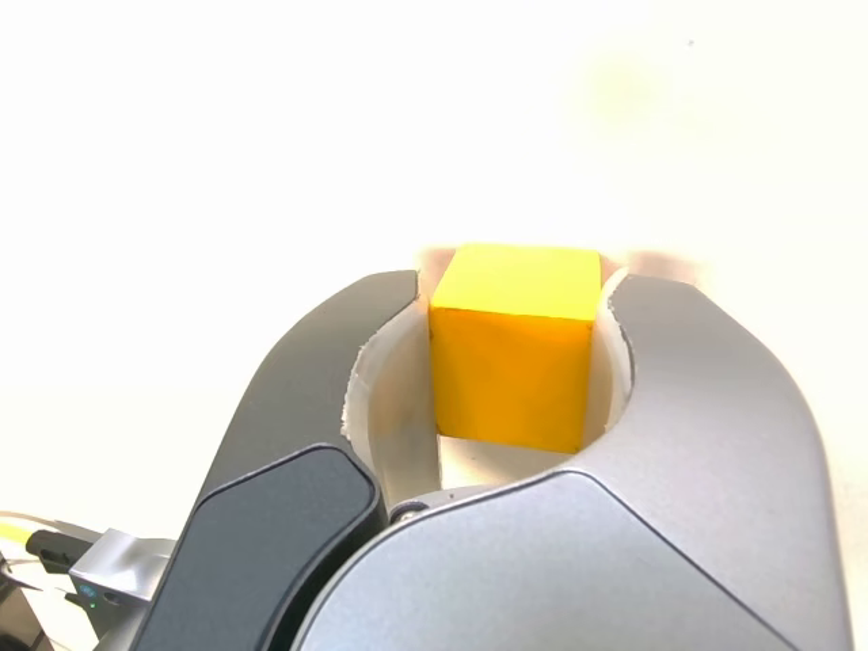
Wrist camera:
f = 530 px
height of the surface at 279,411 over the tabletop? 0.087 metres
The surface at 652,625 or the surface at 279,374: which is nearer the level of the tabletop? The surface at 279,374
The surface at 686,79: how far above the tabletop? 0.000 metres
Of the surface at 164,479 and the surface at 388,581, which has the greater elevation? The surface at 388,581
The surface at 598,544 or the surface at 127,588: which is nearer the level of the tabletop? The surface at 127,588
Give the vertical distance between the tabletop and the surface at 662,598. 0.106 metres
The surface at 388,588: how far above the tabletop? 0.111 metres
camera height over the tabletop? 0.141 metres
